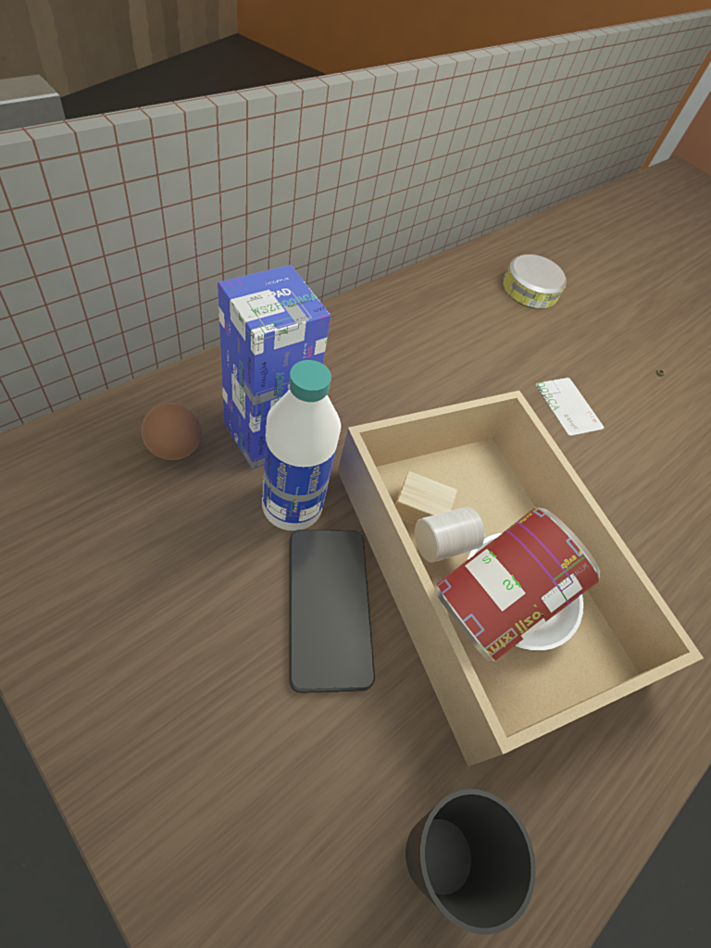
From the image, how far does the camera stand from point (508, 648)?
425mm

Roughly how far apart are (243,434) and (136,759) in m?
0.292

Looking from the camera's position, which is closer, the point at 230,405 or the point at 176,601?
the point at 176,601

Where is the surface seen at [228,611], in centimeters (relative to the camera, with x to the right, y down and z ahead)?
(-11.2, 12.1, 49.1)

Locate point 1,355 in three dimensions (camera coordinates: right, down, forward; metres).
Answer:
(-0.357, -0.120, 0.562)

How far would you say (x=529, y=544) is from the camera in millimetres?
419

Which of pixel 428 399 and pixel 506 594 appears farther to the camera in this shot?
pixel 428 399

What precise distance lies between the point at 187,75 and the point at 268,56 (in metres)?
0.567

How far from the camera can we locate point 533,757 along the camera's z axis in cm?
46.6

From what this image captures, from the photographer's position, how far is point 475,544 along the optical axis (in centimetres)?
50.9

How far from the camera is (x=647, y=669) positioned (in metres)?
0.509

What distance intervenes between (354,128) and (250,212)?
15.8 cm

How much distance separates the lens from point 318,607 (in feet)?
1.634

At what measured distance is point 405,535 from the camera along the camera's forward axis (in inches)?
18.77

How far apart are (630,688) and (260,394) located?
38.3 cm

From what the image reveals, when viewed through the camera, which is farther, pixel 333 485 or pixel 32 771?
pixel 32 771

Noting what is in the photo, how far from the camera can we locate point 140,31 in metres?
2.769
